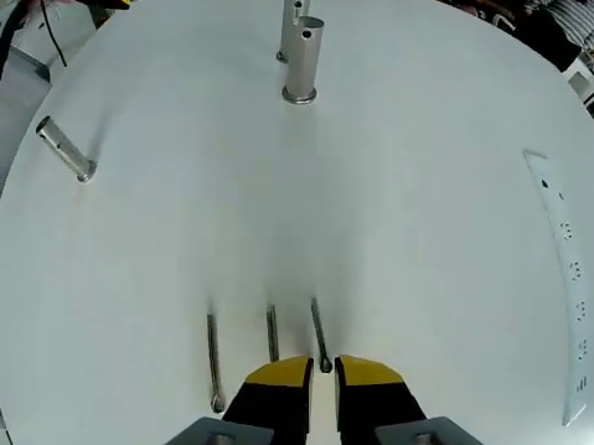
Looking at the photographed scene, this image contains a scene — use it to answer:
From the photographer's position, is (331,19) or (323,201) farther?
(331,19)

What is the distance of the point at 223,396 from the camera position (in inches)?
4.15

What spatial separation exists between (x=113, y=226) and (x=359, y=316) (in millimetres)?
153

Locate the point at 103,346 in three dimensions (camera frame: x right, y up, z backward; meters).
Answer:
(-0.113, -0.068, -0.108)

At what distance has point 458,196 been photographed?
0.509 feet

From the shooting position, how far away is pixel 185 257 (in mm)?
131

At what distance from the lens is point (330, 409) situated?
0.346ft

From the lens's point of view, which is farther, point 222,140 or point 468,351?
point 222,140

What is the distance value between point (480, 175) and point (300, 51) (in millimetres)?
157

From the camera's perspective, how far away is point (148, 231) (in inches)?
5.30

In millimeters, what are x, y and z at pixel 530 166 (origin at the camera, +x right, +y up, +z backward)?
(228, 61, -178)

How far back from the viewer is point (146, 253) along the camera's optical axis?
0.130 m

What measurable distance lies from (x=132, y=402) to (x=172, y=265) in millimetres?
85

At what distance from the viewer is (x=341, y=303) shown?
0.126 metres

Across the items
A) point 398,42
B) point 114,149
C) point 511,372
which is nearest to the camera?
point 511,372

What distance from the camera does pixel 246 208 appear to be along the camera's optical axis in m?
0.142

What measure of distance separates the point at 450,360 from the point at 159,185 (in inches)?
7.97

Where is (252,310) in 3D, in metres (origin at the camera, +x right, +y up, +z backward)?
(-0.022, -0.043, -0.123)

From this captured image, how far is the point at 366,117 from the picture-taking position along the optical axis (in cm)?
17.4

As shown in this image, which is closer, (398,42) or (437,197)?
(437,197)

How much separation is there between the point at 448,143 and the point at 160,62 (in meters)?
0.268

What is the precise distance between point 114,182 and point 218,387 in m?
0.143

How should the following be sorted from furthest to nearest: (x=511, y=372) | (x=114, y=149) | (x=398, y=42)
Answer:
(x=398, y=42)
(x=114, y=149)
(x=511, y=372)
